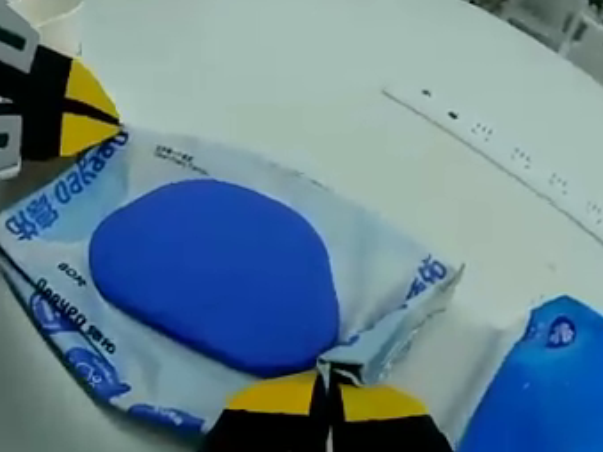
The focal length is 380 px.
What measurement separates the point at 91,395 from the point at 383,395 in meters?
0.114

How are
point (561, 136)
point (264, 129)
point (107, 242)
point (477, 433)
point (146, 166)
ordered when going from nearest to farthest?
1. point (477, 433)
2. point (107, 242)
3. point (146, 166)
4. point (264, 129)
5. point (561, 136)

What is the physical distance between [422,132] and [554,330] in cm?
19.6

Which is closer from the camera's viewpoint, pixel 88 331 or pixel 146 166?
pixel 88 331

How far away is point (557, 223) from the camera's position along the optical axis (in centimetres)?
24.5

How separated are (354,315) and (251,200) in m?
0.070

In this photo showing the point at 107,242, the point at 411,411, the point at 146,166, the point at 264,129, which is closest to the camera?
the point at 411,411

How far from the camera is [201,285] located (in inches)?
5.67

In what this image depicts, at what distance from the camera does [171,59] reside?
0.938 feet

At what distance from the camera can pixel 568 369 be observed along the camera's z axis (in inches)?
4.08

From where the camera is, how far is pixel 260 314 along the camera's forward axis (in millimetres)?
141

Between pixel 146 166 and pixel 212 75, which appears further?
pixel 212 75

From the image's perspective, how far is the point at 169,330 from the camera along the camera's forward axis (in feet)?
0.438

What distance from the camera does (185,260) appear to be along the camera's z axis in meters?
0.150

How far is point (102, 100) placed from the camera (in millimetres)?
181

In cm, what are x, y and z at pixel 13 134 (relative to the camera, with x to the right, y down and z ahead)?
(-13.3, -4.0, 13.1)

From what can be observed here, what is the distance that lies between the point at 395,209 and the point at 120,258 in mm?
155

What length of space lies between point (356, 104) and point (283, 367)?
0.220 meters

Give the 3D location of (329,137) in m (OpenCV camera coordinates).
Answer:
(0.019, -0.060, 0.252)

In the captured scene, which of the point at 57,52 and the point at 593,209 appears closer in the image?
the point at 57,52

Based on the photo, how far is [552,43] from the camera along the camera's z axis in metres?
1.824

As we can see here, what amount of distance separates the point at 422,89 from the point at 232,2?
255 millimetres

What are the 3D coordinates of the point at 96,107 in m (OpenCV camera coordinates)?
(-0.114, -0.064, 0.178)
